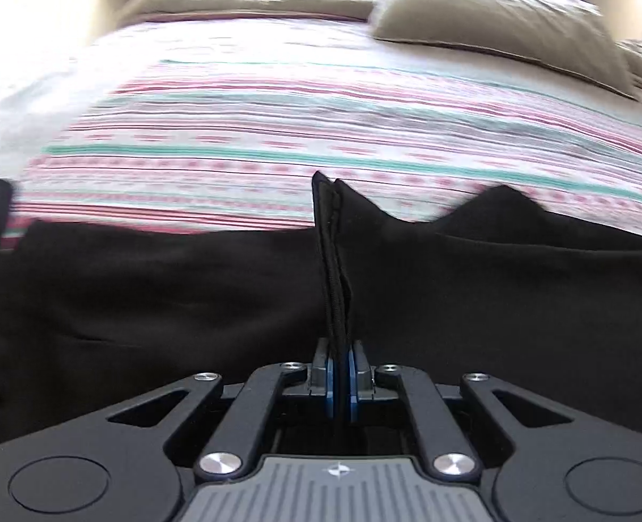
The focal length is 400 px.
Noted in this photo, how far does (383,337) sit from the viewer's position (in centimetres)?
15.0

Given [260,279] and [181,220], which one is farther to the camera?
[181,220]

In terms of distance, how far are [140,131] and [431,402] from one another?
0.415 meters

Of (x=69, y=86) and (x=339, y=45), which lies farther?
(x=339, y=45)

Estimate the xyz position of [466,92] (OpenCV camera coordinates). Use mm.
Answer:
(205, -240, 501)

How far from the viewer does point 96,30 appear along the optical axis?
1.378 meters

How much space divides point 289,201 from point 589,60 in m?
0.810

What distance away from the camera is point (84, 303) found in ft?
0.493

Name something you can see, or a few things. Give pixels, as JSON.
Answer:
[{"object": "pants", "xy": [331, 265]}]

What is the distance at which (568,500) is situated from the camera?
3.7cm

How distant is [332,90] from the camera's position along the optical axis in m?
0.472

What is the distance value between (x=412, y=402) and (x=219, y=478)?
0.036 metres

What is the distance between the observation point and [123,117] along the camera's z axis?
407 mm

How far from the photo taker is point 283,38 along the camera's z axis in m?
0.694

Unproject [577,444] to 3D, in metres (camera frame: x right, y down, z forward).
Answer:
(0.039, 0.029, 0.047)

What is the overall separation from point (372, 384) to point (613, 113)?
29.91 inches

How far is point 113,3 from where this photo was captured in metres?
1.434
